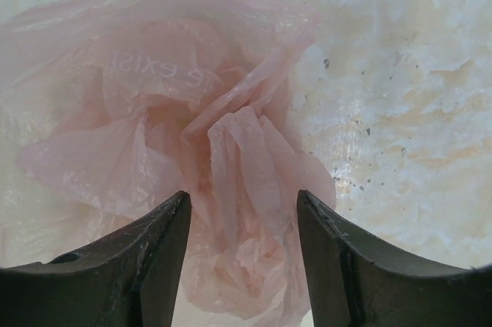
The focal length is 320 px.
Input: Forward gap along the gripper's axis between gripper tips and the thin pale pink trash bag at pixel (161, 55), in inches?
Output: About 2.6 inches
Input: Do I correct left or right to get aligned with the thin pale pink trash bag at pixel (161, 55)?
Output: Left
